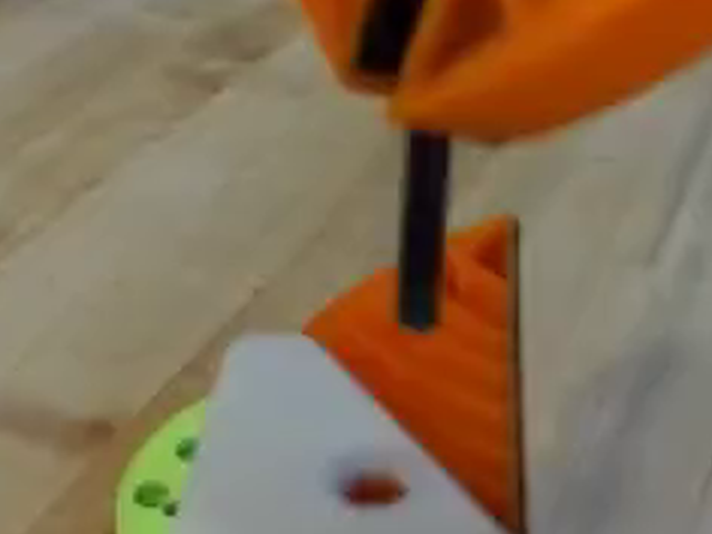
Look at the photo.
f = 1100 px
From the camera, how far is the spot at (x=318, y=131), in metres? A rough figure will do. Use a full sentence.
Looking through the camera, the spot at (x=318, y=131) is about 0.52 m away.
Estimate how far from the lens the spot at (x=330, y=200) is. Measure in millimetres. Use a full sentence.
The spot at (x=330, y=200) is at a depth of 476 mm.
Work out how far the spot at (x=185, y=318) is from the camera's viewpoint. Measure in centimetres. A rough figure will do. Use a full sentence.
In camera coordinates, the spot at (x=185, y=318) has a depth of 42 cm.
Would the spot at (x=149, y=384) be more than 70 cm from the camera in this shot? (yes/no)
No.
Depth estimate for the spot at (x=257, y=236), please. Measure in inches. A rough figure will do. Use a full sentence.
The z-distance from the camera to the spot at (x=257, y=236) is 18 in.
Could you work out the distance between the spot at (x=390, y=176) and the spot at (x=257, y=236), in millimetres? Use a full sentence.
The 3D distance between the spot at (x=390, y=176) and the spot at (x=257, y=236) comes to 71 mm.
